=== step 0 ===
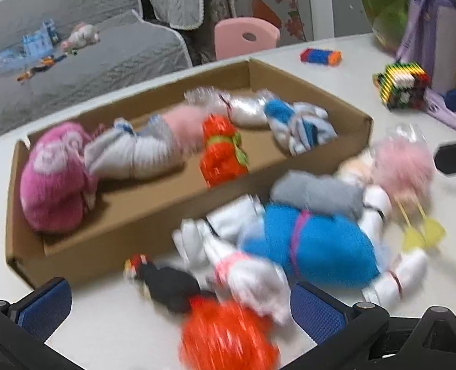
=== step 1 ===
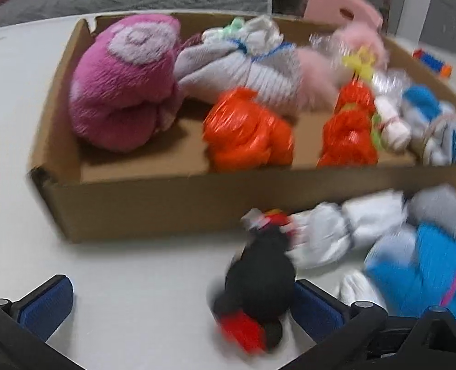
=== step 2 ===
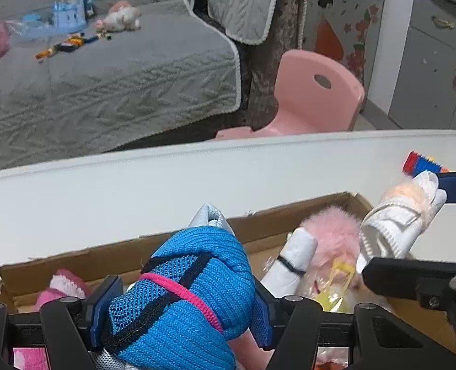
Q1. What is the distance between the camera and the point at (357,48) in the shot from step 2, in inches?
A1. 51.4

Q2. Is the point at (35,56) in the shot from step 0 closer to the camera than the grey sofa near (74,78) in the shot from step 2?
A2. no

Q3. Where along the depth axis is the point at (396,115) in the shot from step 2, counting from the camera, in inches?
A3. 51.7

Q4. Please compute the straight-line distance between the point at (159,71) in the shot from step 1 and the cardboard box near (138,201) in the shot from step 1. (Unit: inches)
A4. 3.0

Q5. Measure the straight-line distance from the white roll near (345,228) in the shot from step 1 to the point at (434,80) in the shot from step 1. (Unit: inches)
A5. 8.4

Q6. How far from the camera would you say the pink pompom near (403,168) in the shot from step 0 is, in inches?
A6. 9.4

